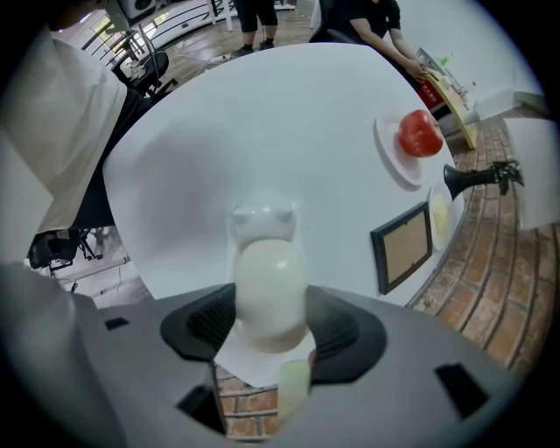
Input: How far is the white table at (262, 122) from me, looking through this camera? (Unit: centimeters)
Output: 15.0 centimeters
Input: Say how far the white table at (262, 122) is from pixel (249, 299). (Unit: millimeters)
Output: 197 millimeters
